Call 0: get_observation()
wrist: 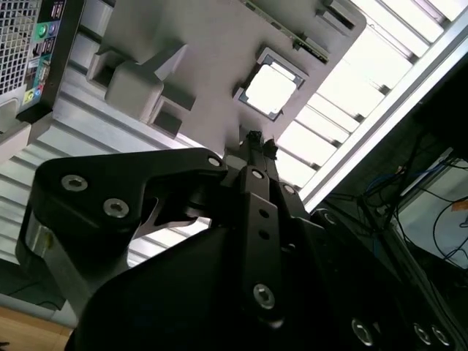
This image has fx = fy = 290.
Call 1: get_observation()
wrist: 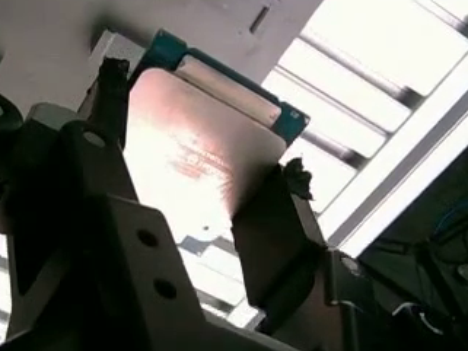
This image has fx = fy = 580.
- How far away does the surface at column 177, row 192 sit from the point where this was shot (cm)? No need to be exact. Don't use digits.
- Fifteen centimetres.
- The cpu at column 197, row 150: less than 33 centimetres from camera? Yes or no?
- Yes.
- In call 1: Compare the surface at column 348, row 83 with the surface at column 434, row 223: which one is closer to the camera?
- The surface at column 348, row 83.
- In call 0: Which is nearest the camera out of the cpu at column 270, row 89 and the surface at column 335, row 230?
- The surface at column 335, row 230.
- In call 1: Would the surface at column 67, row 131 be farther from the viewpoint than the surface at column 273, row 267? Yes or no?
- No.
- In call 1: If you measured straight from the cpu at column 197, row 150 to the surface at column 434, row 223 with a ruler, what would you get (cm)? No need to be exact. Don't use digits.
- One hundred thirty centimetres.
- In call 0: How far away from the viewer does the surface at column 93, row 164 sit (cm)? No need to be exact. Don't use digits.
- Eight centimetres.
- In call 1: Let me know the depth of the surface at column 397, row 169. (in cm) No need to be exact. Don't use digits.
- Thirty-one centimetres.
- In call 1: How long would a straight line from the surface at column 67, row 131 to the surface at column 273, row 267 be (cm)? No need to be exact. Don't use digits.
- Six centimetres.
